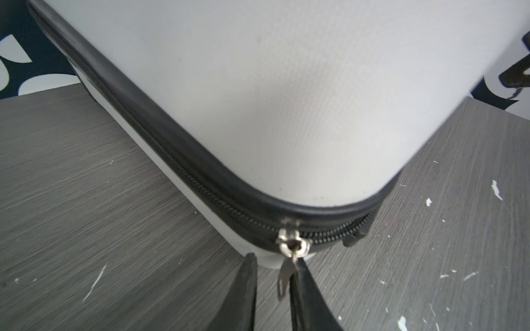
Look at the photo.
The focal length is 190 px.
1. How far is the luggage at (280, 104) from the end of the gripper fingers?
around 78 millimetres
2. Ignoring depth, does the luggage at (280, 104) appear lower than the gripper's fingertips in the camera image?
no
